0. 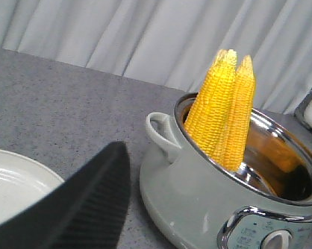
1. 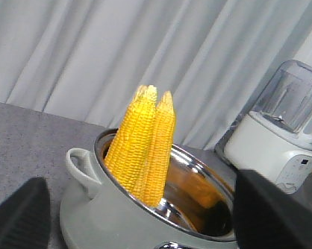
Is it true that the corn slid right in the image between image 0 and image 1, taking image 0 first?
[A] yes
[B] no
B
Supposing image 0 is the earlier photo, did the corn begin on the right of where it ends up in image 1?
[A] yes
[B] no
A
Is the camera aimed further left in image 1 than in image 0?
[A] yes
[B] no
B
